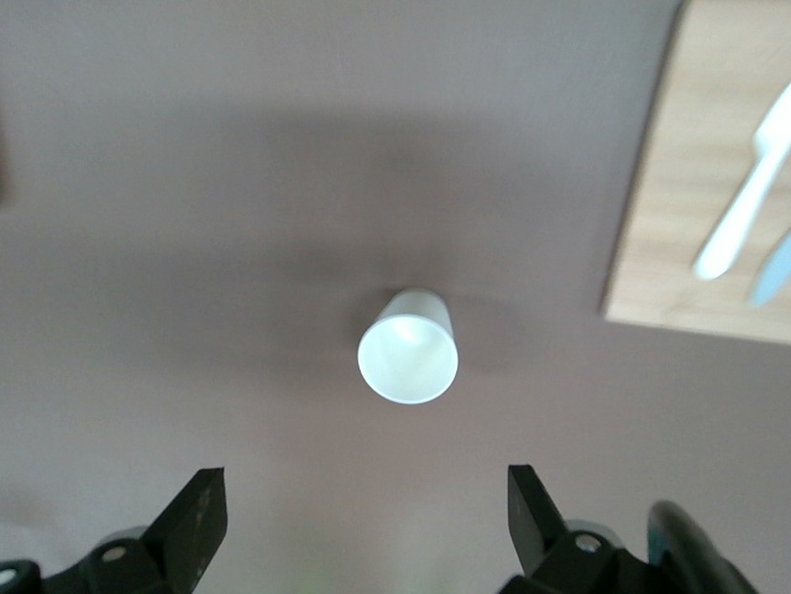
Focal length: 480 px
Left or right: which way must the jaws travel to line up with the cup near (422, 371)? right
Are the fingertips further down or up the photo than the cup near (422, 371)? down
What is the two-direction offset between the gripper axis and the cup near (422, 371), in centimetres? 3.3 centimetres to the right; 2.8 centimetres down
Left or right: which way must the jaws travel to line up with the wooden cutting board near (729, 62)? right
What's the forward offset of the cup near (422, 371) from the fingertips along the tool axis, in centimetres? 23.3 centimetres
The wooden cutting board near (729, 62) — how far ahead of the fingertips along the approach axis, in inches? 7.2 inches
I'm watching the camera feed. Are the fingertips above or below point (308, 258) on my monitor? below
